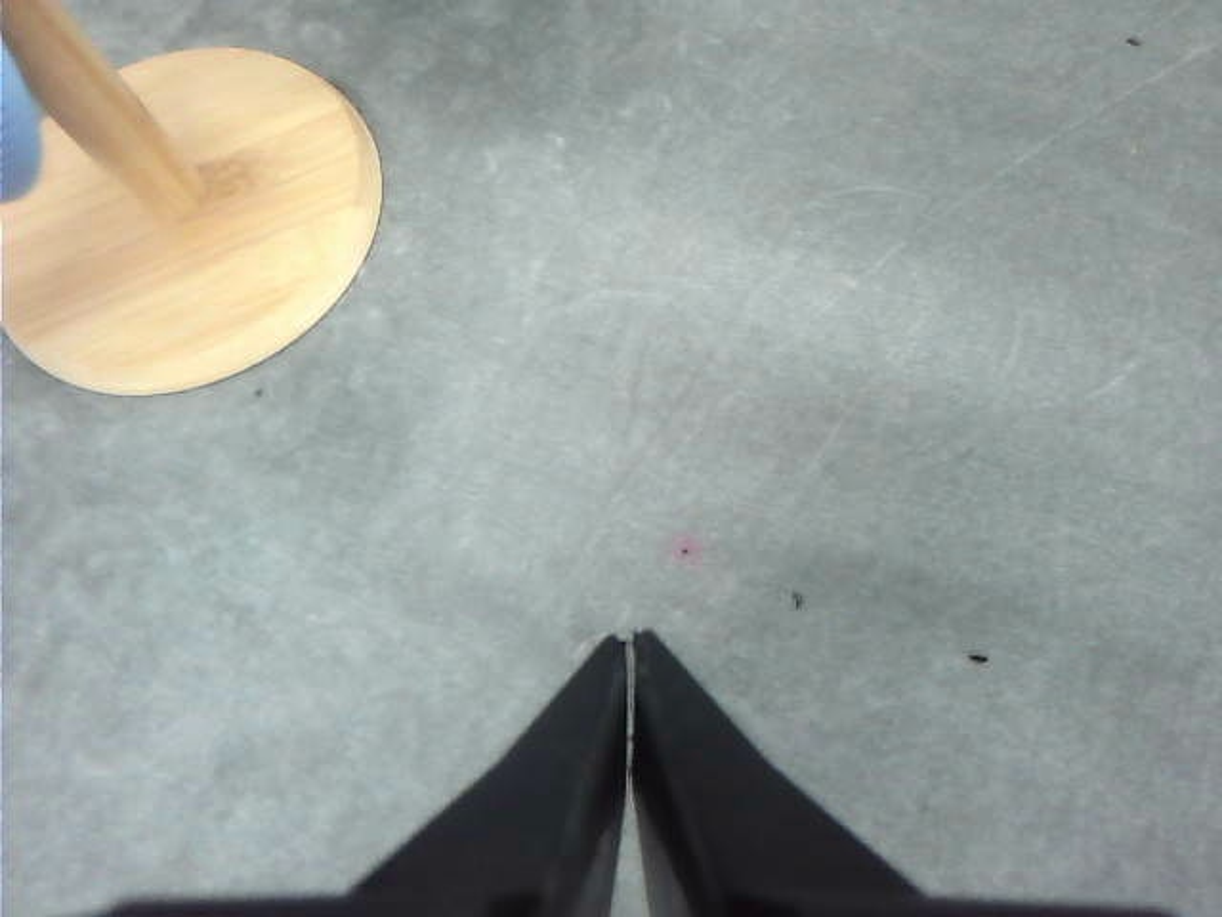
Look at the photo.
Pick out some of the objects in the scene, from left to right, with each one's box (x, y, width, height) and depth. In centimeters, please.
wooden mug holder: [0, 0, 382, 395]; 31.4 cm
blue mug: [0, 42, 40, 159]; 21.3 cm

